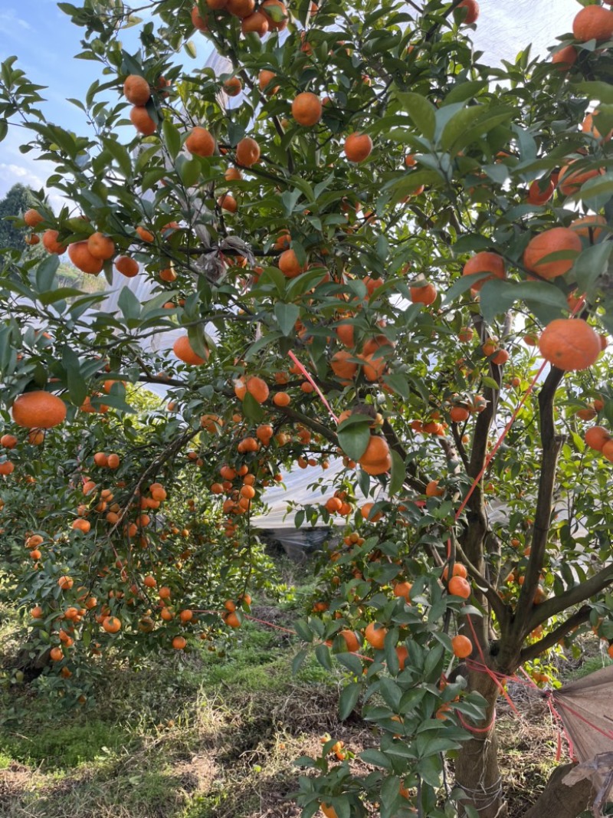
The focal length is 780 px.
The ripe orange at [570, 343] or the tree branch at [540, 504]: which one is nearer the camera? Format: JSON
Answer:
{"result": "ripe orange"}
0.03 m: is the ripe orange at [570, 343] wider than that? Format: JSON
Answer:
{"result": true}
